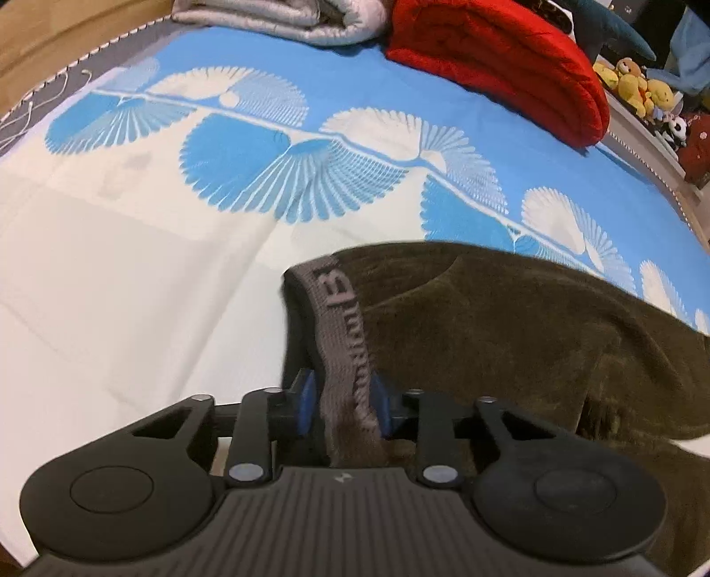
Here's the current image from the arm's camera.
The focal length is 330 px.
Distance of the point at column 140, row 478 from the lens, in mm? Depth: 51 mm.
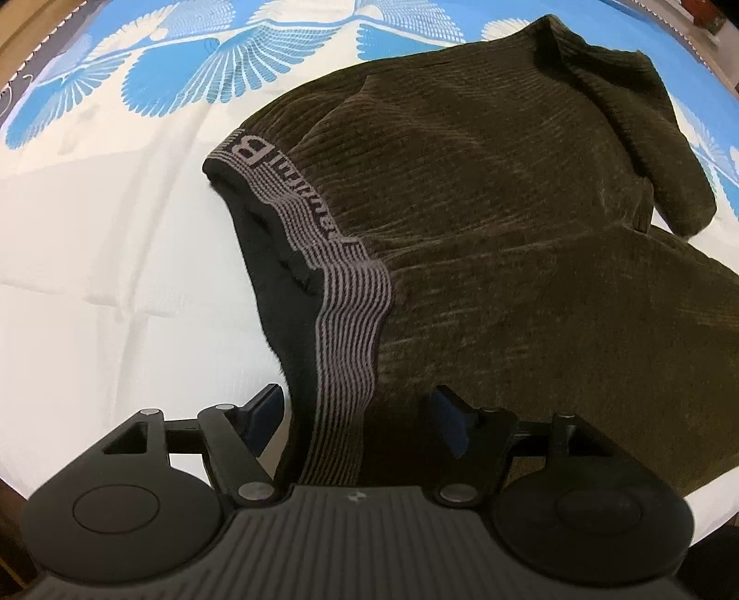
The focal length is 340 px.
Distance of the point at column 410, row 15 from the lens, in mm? Depth: 328 mm.
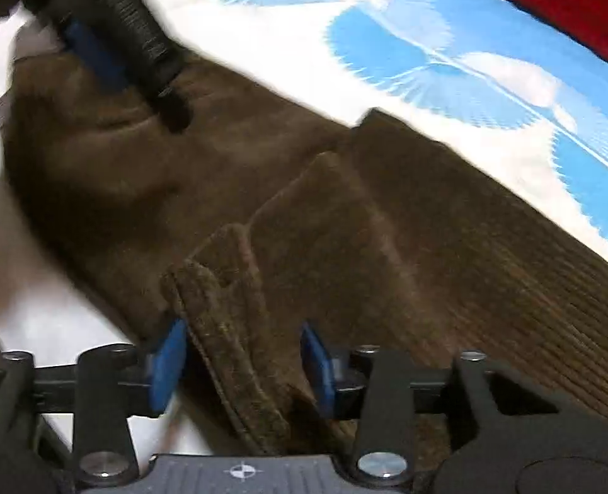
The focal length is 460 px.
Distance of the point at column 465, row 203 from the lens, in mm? Depth: 278 mm.
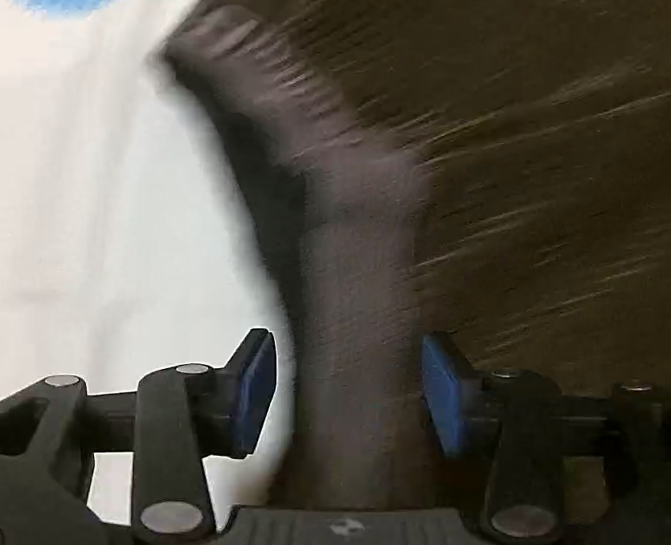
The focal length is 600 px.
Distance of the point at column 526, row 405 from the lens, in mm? Depth: 95 mm.
